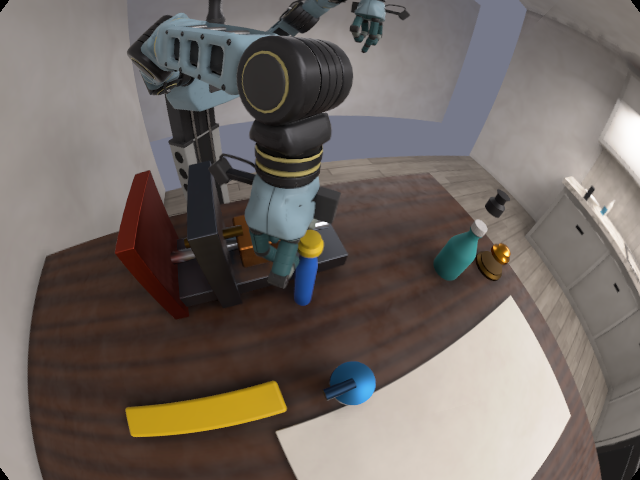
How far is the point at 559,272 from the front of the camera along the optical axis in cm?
169.6

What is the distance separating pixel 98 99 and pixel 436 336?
1560 millimetres

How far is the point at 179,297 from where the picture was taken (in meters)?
0.331

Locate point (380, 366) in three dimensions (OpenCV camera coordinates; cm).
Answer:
(10.1, 21.0, 34.6)

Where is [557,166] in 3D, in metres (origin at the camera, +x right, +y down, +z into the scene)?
(3.162, -0.979, 1.897)

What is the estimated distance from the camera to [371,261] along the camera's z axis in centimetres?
48.3

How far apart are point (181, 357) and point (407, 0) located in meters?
4.323

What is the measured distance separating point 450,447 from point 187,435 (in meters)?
0.420

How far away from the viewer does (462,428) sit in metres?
0.263

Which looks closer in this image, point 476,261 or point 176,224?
point 176,224

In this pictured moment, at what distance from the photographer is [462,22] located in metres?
2.360

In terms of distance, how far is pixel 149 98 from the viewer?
201.8cm

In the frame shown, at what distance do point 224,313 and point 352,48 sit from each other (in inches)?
141.43

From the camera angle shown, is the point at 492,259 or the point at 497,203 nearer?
the point at 497,203

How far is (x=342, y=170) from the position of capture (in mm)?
2336

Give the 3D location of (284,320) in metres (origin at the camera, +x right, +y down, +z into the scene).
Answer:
(-0.060, 0.136, 0.382)

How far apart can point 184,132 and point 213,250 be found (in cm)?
73.7

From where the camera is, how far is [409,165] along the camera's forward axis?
8.627ft

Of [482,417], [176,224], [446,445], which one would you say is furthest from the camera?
[176,224]

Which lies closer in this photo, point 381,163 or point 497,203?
point 497,203

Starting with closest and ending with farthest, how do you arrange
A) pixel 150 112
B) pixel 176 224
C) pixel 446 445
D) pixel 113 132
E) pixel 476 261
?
1. pixel 446 445
2. pixel 176 224
3. pixel 476 261
4. pixel 113 132
5. pixel 150 112

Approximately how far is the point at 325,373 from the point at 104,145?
4.337ft

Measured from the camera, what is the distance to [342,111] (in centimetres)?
334.2
